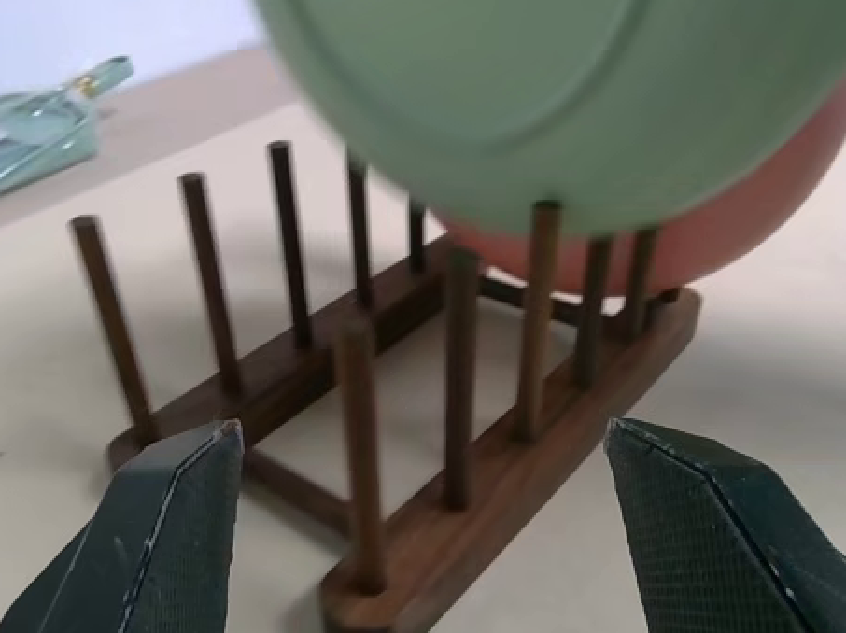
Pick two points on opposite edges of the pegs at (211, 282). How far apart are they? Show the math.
Physical size ≈ 7.9 cm
Endpoints: (191, 175), (233, 399)
Size in pixels = √((233 - 191)² + (399 - 175)²) = 228 px
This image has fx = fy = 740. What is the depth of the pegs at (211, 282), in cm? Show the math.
Distance from the camera = focal length · physical size / size in pixels = 740 · 7.9 / 228 = 25.6 cm
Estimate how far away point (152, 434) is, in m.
0.240
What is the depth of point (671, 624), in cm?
8.5
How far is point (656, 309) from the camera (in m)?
0.289
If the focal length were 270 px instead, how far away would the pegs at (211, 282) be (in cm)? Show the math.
Distance from the camera = focal length · physical size / size in pixels = 270 · 7.9 / 228 = 9.4 cm
